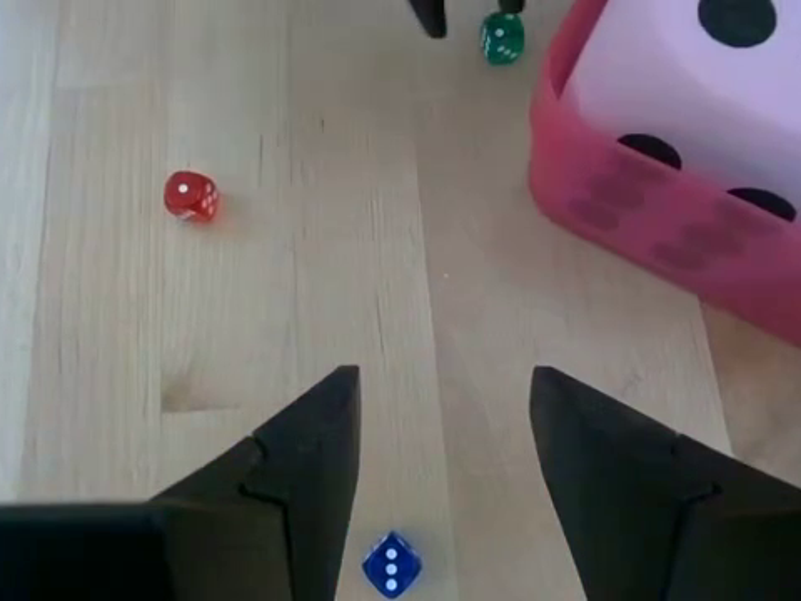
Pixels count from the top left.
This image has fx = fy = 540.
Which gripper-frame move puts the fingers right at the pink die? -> 2.9in to the right, 2.3in up, 1.4in forward
